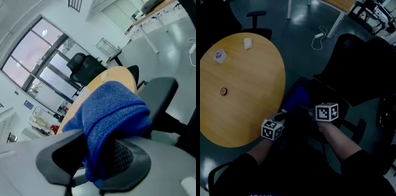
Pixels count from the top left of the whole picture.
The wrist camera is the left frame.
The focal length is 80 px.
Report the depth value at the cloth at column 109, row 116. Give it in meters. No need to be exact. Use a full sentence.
The distance between the lens and the cloth at column 109, row 116 is 0.09 meters.
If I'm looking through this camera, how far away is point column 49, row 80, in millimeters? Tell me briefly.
Point column 49, row 80 sits 3584 millimeters from the camera.
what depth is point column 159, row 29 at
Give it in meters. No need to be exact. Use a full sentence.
Point column 159, row 29 has a depth from the camera of 1.75 meters.
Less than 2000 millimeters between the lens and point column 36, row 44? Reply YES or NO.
NO.
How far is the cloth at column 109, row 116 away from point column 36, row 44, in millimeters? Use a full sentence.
Measured point to point, the cloth at column 109, row 116 and point column 36, row 44 are 4888 millimeters apart.
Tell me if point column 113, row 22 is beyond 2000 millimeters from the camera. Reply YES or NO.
YES.
